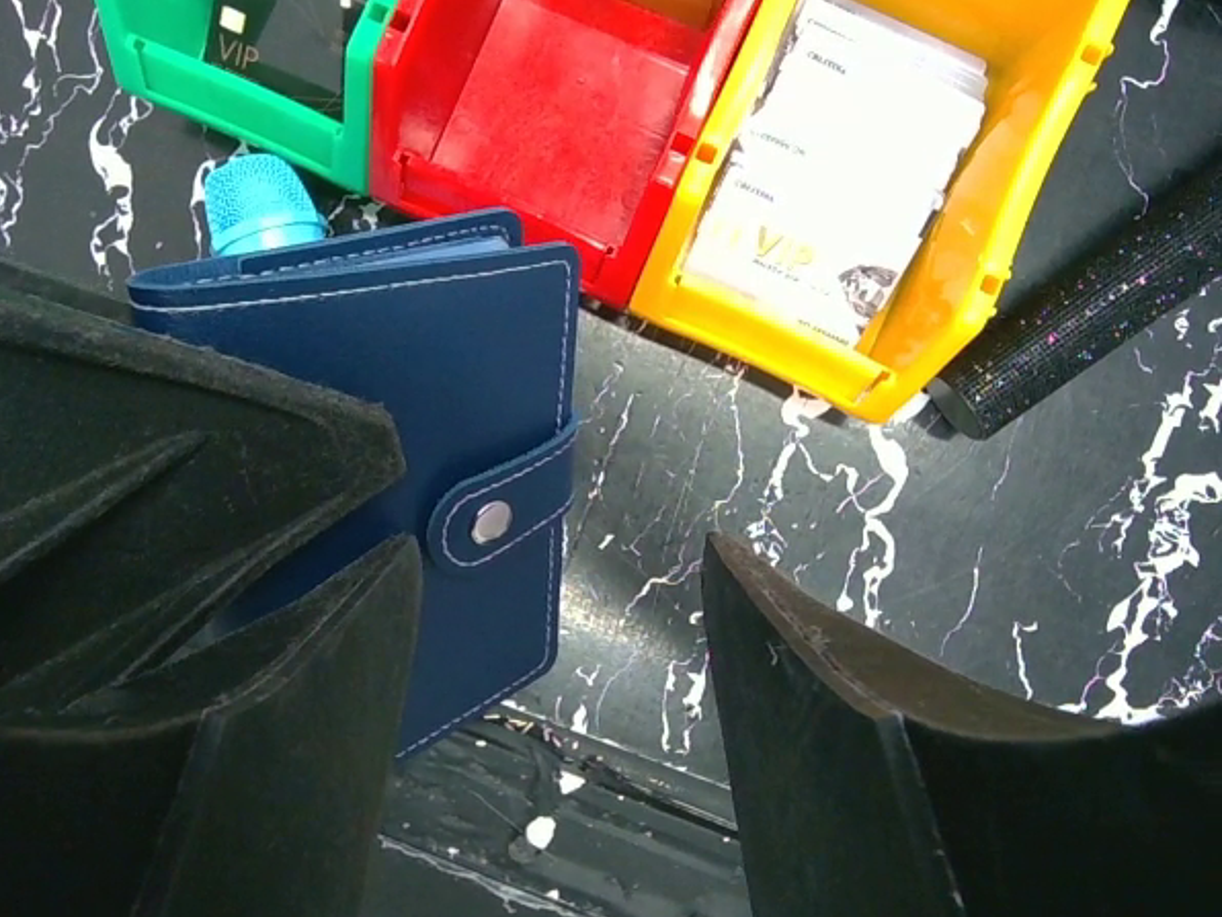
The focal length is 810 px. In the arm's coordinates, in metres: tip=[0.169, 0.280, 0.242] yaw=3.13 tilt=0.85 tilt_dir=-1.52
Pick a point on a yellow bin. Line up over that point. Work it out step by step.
Yellow bin: at (1038, 13)
Going straight down, the gripper lands at: (569, 537)
Offset right in the image ≈ 0.173 m
Offset up in the image ≈ 0.188 m
Image right, in the arm's axes = (cos(yaw), sin(yaw)) = (cos(3.13), sin(3.13)) = (-1.000, 0.012)
Image up, in the arm's axes = (-sin(yaw), cos(yaw)) = (-0.012, -1.000)
Move = offset right * image right + offset up * image up = 0.173 * (-1.000, 0.012) + 0.188 * (-0.012, -1.000) = (-0.175, -0.186) m
New position = tip + move = (0.169, 0.280) + (-0.175, -0.186) = (-0.006, 0.094) m
Length of the move = sqrt((-0.175)^2 + (-0.186)^2) = 0.255 m
Already lined up (within 0.02 m)? 0.255 >= 0.02, so no
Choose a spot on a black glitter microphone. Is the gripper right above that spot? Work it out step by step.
Black glitter microphone: at (1114, 290)
Going straight down, the gripper lands at: (569, 537)
Offset right in the image ≈ 0.213 m
Offset up in the image ≈ 0.083 m
Image right, in the arm's axes = (cos(yaw), sin(yaw)) = (cos(3.13), sin(3.13)) = (-1.000, 0.012)
Image up, in the arm's axes = (-sin(yaw), cos(yaw)) = (-0.012, -1.000)
Move = offset right * image right + offset up * image up = 0.213 * (-1.000, 0.012) + 0.083 * (-0.012, -1.000) = (-0.214, -0.080) m
New position = tip + move = (0.169, 0.280) + (-0.214, -0.080) = (-0.045, 0.200) m
Length of the move = sqrt((-0.214)^2 + (-0.080)^2) = 0.228 m
Lined up (within 0.02 m)? 0.228 >= 0.02, so no
